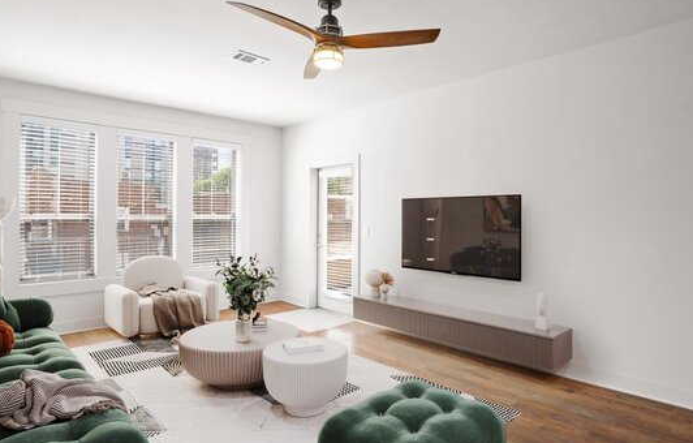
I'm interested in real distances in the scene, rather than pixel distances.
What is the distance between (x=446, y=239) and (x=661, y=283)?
1.92 meters

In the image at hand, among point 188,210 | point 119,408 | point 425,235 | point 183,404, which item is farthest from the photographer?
point 188,210

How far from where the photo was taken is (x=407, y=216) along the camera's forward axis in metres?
5.15

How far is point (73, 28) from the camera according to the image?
11.3 ft

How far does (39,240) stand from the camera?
5.09 meters

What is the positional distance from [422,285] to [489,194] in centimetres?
131

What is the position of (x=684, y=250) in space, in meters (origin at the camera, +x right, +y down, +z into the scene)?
(2.47, 0.21, 3.22)

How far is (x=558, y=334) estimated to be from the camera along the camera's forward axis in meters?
3.61

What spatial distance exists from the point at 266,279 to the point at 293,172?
3.60 metres

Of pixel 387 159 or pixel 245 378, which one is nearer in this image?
pixel 245 378

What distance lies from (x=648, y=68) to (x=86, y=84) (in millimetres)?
5409

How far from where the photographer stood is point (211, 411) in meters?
3.07

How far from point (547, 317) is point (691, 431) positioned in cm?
129

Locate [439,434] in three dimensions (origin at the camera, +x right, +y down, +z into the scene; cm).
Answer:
(39, 89, 187)

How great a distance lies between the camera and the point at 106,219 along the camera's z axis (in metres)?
5.44

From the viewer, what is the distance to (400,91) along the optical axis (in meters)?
5.11

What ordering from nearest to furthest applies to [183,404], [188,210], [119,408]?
[119,408]
[183,404]
[188,210]

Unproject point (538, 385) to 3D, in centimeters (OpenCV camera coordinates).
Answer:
(155, 132, 360)

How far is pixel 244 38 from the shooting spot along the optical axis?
3.58m

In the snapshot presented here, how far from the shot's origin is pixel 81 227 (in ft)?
17.6

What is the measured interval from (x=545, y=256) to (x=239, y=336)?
274 centimetres

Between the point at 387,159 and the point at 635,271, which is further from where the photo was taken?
the point at 387,159

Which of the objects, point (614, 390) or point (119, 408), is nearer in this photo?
point (119, 408)
